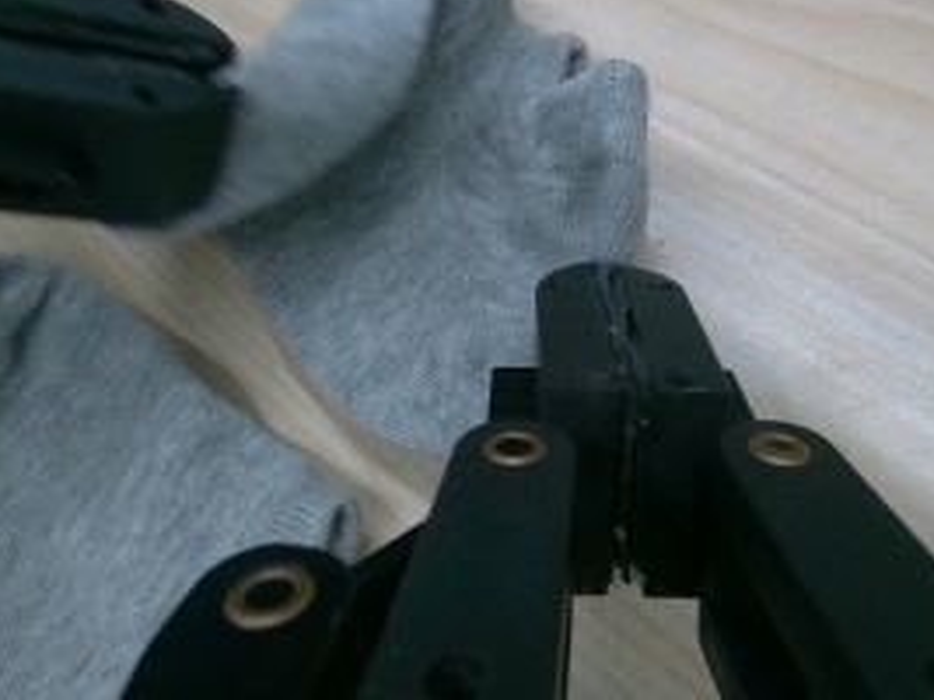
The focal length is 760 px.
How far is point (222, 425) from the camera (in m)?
0.124
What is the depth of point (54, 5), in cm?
9.9
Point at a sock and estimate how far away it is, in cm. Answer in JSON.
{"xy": [484, 190], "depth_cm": 12.0}
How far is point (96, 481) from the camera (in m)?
0.124
